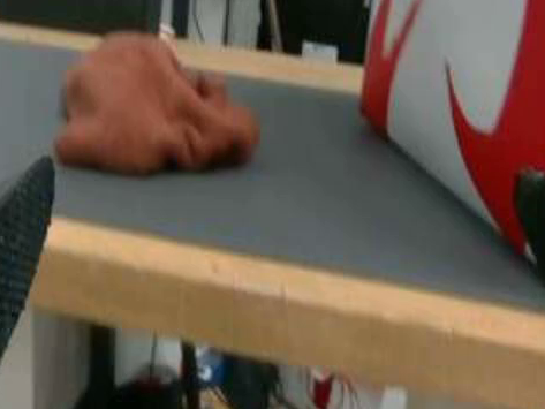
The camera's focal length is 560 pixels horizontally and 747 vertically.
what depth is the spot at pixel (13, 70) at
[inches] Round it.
19 inches
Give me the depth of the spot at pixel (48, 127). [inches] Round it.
14 inches
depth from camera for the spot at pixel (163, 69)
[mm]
326 millimetres
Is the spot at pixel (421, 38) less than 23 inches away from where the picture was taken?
Yes
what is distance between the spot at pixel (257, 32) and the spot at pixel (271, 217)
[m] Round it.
2.61 metres
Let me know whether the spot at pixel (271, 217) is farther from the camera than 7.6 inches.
Yes
